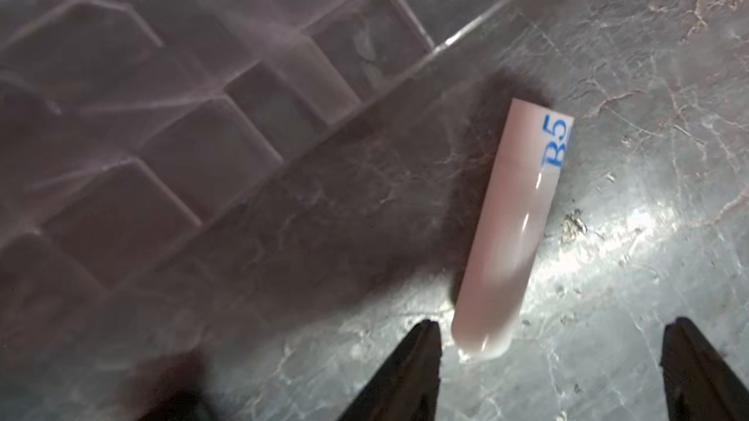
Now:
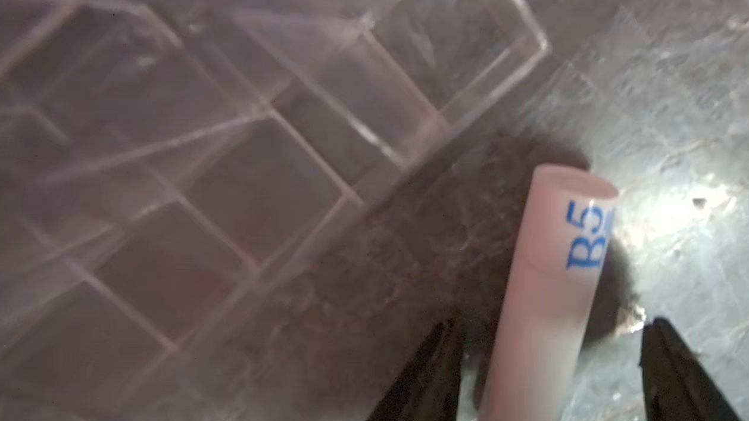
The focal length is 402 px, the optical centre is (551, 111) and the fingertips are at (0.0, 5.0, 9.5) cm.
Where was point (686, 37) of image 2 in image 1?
[619, 14]
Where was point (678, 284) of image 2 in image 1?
[611, 203]
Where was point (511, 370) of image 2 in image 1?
[491, 250]
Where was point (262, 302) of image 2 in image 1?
[278, 194]
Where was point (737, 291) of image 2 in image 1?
[655, 212]
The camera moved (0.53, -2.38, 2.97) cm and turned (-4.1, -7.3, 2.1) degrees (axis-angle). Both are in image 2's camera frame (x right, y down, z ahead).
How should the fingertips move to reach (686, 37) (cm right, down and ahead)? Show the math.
In image 1: (619, 14)
Lens distortion: small
Corrected for the turn = (619, 14) rotated by (4.1, 7.3, -2.1) degrees = (671, -24)
Parallax in y = -24 - 37 = -61 px
Pixels from centre = -24 - 111 = -135 px
Depth = (focal length × move down - pixels from centre × move ahead) / parallax = (402 × (-2.38) - (-135) × 2.97) / (-61) = (-956.76 - (-400.95)) / (-61) = -555.81 / (-61) = 9.1 cm
Right of the camera = (x - centre x) × depth / focal length = (686 - 551) × 9.1 / 402 = 3.1 cm
Down from the camera = (y - centre y) × depth / focal length = (37 - 111) × 9.1 / 402 = -1.7 cm
Offset = (right, down, depth) - fingertips = (3.1, -1.7, 9.1) - (0.0, 5.0, 9.5) = (3.1, -6.7, -0.4) cm
Would closing now pinch that exact spot? no
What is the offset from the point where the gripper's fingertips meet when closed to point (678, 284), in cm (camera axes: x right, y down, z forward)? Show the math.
In image 1: (611, 203)
Lens distortion: small
Corrected for the turn = (611, 203) rotated by (4.1, 7.3, -2.1) degrees = (666, 172)
Parallax in y = 172 - 284 = -112 px
Pixels from centre = 172 - 111 = 61 px
Depth = (focal length × move down - pixels from centre × move ahead) / parallax = (402 × (-2.38) - 61 × 2.97) / (-112) = (-956.76 - 181.17) / (-112) = -1137.93 / (-112) = 10.2 cm
Right of the camera ≈ 3.2 cm
Down from the camera ≈ 4.1 cm
Offset = (right, down, depth) - fingertips = (3.2, 4.1, 10.2) - (0.0, 5.0, 9.5) = (3.2, -0.9, 0.7) cm
Would closing now pinch that exact spot? maybe
